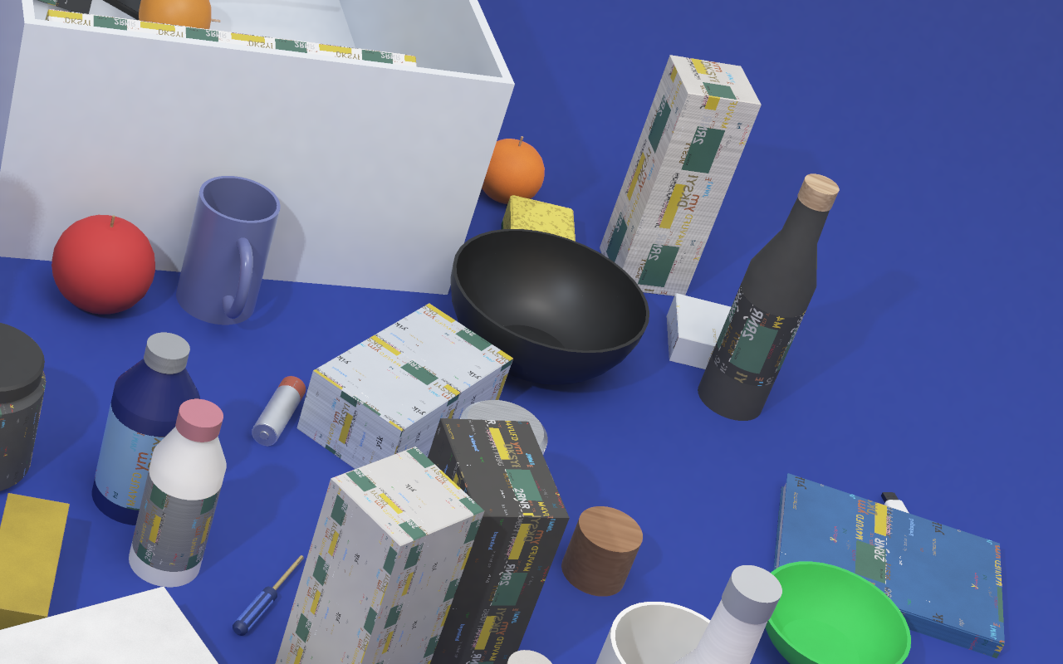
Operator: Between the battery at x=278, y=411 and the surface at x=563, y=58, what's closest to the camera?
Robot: battery at x=278, y=411
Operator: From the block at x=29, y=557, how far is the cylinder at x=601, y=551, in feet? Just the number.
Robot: 1.4
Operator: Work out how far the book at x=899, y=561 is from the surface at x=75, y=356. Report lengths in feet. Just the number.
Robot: 2.2
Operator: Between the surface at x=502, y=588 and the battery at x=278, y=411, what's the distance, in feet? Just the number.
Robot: 1.0
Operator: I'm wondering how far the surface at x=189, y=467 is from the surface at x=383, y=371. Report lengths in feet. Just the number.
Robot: 0.9
